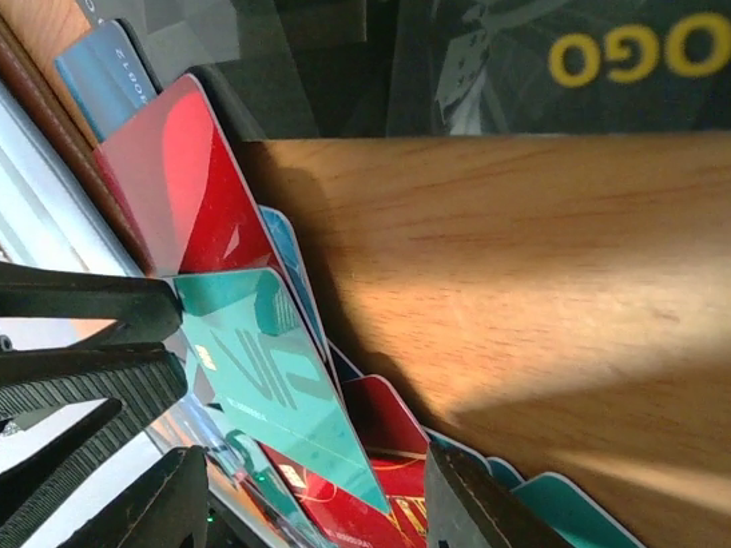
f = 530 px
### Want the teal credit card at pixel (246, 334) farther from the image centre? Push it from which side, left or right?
Right

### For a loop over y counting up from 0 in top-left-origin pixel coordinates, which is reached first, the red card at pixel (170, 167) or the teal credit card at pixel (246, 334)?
The red card

